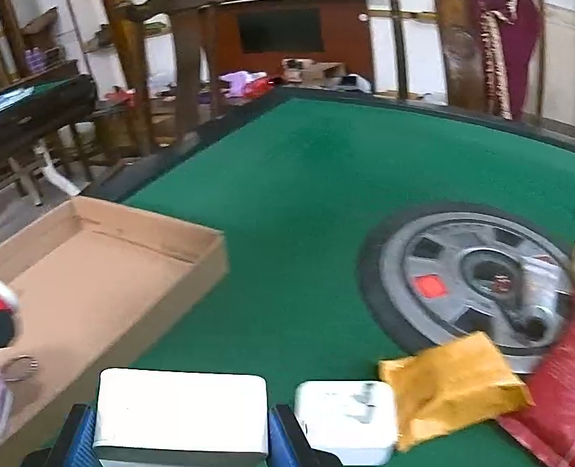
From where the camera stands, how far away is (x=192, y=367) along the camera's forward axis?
0.256m

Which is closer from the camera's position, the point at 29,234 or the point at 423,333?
the point at 423,333

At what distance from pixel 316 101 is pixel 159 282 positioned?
52.6cm

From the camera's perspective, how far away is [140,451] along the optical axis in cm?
9.6

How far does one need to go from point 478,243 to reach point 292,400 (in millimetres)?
226

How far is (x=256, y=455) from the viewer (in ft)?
0.340

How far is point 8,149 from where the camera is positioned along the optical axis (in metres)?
1.404

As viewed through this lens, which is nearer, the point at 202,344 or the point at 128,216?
the point at 202,344

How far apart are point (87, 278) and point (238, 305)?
0.472 feet

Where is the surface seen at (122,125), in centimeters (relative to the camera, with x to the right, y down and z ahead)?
(-99.5, -70.9, 245.8)

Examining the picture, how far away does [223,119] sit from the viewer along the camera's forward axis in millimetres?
699

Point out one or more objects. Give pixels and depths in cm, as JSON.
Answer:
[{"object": "yellow packet", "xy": [452, 387], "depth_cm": 19.9}, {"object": "green felt table", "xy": [322, 188], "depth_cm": 45.4}, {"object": "tray", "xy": [115, 256], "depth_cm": 36.4}, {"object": "white charger", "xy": [349, 421], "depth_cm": 19.1}, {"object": "white rectangular box", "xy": [181, 425], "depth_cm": 10.0}]

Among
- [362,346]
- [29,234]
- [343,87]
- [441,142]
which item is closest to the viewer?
[362,346]

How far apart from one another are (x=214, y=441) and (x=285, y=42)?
251.1cm

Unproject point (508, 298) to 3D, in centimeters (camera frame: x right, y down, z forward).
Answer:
(17.5, 4.1, 29.4)

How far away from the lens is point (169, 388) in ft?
0.347

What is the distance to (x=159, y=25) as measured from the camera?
2.555 m

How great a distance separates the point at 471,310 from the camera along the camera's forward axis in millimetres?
286
